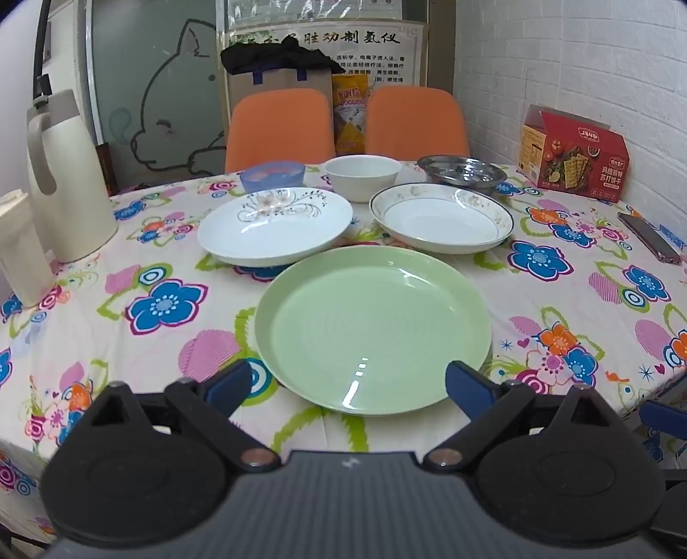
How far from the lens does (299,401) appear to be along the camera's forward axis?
0.649ft

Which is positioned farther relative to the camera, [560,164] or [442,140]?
[442,140]

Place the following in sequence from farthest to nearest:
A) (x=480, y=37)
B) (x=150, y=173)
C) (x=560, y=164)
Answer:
(x=150, y=173) > (x=480, y=37) > (x=560, y=164)

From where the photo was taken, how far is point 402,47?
1.159 metres

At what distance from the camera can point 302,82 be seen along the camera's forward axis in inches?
42.75

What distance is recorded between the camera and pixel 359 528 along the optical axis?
0.136ft

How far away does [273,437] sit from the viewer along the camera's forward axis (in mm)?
176

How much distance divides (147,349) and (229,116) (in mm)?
1315

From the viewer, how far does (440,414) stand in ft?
0.618

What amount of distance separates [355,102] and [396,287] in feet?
4.028

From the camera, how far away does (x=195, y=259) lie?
33.7 cm

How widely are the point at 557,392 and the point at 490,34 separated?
4.208 feet

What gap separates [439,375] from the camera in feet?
0.701

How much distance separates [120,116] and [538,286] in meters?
1.889

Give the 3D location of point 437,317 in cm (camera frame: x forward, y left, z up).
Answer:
(26.1, -6.9, -2.6)

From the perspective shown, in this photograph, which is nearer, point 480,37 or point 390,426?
point 390,426

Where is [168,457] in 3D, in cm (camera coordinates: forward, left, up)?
(5.2, 3.9, -3.6)

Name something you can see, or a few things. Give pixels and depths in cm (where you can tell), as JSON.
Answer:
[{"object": "steel bowl", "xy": [461, 172]}, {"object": "white blue-rimmed plate", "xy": [442, 217], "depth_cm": 41.1}, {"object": "blue bowl", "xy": [272, 174]}, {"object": "white bowl", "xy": [362, 176]}, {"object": "green plate", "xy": [373, 328], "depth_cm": 25.1}, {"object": "white container", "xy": [19, 244]}]
